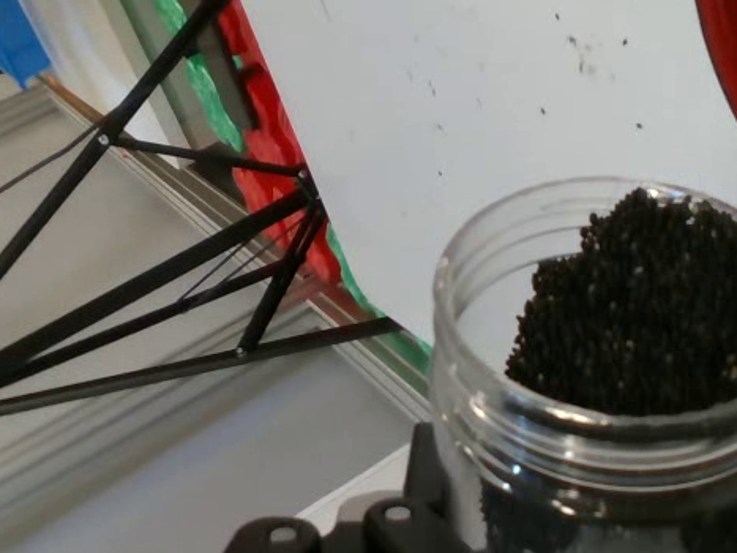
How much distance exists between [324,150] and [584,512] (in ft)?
2.093

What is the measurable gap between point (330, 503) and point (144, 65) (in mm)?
643

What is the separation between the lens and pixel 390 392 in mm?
1027

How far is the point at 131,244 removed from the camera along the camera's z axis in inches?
66.46

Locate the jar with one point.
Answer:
(625, 394)

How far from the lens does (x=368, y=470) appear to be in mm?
985

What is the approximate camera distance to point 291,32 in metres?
0.688

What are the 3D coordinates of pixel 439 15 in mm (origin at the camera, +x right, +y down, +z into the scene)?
(36, -133, 491)

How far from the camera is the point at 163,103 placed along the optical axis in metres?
1.287

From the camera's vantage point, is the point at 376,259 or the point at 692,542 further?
the point at 376,259

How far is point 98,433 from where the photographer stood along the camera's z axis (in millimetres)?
1108

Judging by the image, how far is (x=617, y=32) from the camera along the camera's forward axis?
37.4cm

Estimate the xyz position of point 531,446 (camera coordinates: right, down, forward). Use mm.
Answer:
(24, 25, 137)

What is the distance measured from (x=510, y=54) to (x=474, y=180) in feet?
0.368

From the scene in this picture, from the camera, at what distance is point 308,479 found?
100.3 centimetres

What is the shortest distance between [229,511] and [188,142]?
538 mm

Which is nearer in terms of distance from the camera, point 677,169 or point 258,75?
point 677,169

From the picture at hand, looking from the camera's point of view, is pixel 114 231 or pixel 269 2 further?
pixel 114 231
